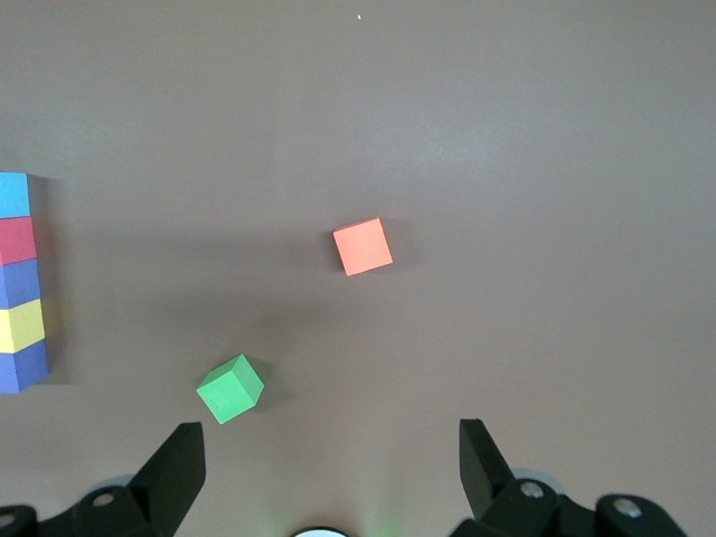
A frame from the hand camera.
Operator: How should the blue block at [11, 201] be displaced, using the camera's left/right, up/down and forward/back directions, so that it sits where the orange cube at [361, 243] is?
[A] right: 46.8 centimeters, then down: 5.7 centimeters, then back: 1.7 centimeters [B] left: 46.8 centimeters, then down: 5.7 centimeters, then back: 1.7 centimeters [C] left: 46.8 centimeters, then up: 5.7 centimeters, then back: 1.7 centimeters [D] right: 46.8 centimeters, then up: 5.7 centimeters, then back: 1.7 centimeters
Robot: [A]
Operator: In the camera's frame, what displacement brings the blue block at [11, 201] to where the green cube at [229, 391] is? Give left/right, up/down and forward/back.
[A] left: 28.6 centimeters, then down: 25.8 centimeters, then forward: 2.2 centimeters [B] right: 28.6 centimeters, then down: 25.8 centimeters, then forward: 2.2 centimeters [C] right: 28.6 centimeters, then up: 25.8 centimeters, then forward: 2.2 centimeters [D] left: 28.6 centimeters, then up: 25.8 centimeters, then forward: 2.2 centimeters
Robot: [B]
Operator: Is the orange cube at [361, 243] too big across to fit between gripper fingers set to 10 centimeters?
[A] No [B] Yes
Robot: [A]
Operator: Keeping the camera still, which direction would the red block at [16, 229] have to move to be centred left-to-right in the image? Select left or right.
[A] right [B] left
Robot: [A]
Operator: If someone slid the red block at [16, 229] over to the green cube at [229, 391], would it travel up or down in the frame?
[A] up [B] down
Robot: [B]
